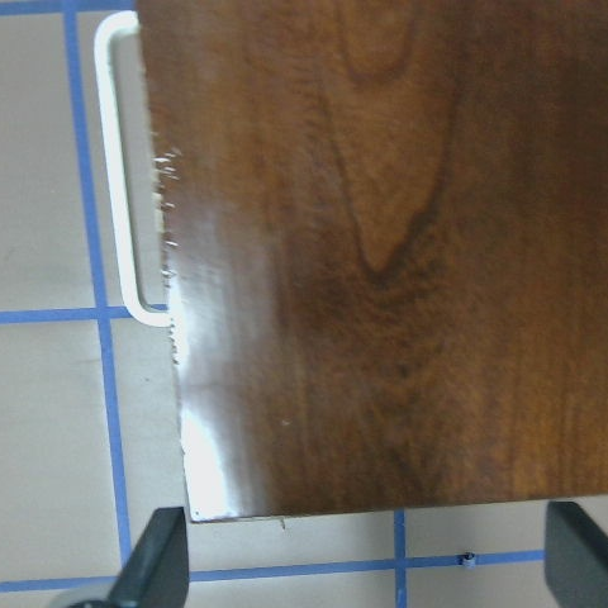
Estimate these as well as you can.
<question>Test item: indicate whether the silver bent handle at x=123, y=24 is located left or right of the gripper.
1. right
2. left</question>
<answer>2. left</answer>
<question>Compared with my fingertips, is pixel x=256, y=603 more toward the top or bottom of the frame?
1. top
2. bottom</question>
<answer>2. bottom</answer>
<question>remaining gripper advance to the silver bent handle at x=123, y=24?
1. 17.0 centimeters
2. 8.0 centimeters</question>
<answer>1. 17.0 centimeters</answer>
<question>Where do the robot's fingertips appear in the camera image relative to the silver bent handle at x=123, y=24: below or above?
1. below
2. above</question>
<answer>1. below</answer>
